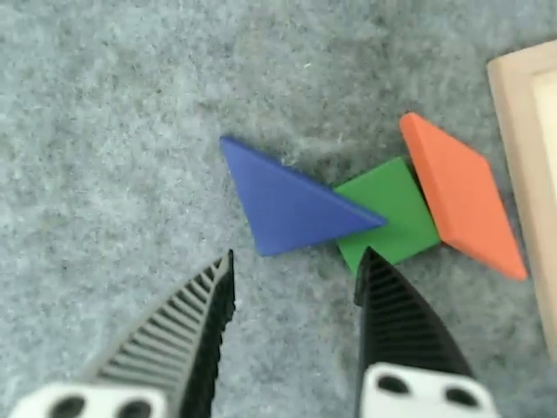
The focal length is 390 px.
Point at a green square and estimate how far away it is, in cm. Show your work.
Pixel: (391, 222)
Edge pixels: (362, 174), (397, 263)
Apparent size = sqrt((397 - 362)^2 + (263 - 174)^2) = 96 px
Real size: about 3.6 cm
Distance from the camera = focal length * real size / apparent size = 390 * 3.6 / 96 = 14.6 cm
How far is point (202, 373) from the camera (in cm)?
8.8
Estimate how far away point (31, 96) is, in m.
0.156
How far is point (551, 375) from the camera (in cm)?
16.0
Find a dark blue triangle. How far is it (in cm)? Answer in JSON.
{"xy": [286, 204], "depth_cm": 14.1}
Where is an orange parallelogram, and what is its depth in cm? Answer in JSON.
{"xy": [460, 204], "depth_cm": 13.9}
